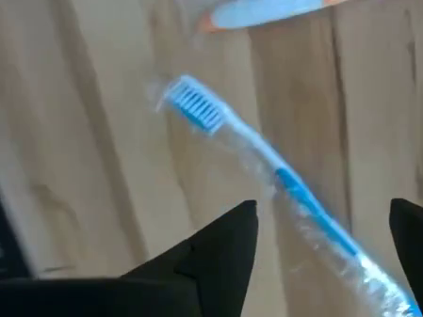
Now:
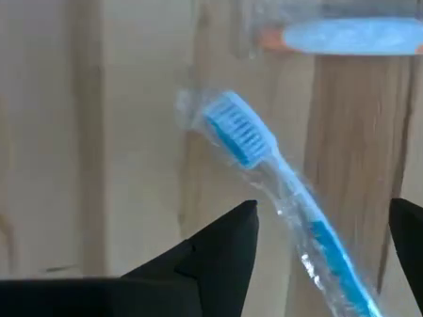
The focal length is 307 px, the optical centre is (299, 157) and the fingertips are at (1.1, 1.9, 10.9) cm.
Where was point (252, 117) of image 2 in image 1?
[204, 91]
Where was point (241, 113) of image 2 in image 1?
[195, 90]
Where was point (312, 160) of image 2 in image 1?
[264, 117]
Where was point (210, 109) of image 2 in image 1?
[171, 92]
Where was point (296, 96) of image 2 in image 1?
[238, 67]
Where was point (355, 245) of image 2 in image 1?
[319, 184]
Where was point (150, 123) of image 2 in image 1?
[135, 112]
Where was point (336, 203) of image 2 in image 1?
[293, 149]
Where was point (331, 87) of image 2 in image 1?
[265, 52]
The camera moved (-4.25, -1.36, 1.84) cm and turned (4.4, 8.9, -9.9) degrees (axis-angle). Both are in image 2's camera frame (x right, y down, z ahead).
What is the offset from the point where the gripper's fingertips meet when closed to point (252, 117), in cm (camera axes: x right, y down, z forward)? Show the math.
In image 1: (204, 91)
Lens distortion: small
Without the rotation = (204, 91) rotated by (-4.4, -8.9, 9.9) degrees = (163, 92)
Disparity in x = 163 - 252 = -89 px
Pixels from centre = 163 - 299 = -136 px
Depth = (focal length * move right - pixels from centre * move ahead) / disparity = (307 * (-4.25) - (-136) * 1.84) / (-89) = (-1304.75 - (-250.24)) / (-89) = -1054.51 / (-89) = 11.8 cm
Right of the camera = (x - centre x) * depth / focal length = (252 - 299) * 11.8 / 307 = -1.8 cm
Down from the camera = (y - centre y) * depth / focal length = (117 - 157) * 11.8 / 307 = -1.5 cm
Offset = (right, down, depth) - fingertips = (-1.8, -1.5, 11.8) - (1.1, 1.9, 10.9) = (-2.9, -3.4, 0.9) cm
Between the fingers? no
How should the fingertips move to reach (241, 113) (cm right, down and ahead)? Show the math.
In image 1: (195, 90)
Lens distortion: small
Without the rotation = (195, 90) rotated by (-4.4, -8.9, 9.9) degrees = (153, 89)
Disparity in x = 153 - 241 = -88 px
Pixels from centre = 153 - 299 = -146 px
Depth = (focal length * move right - pixels from centre * move ahead) / disparity = (307 * (-4.25) - (-146) * 1.84) / (-88) = (-1304.75 - (-268.64)) / (-88) = -1036.11 / (-88) = 11.8 cm
Right of the camera = (x - centre x) * depth / focal length = (241 - 299) * 11.8 / 307 = -2.2 cm
Down from the camera = (y - centre y) * depth / focal length = (113 - 157) * 11.8 / 307 = -1.7 cm
Offset = (right, down, depth) - fingertips = (-2.2, -1.7, 11.8) - (1.1, 1.9, 10.9) = (-3.3, -3.6, 0.9) cm
Between the fingers? no
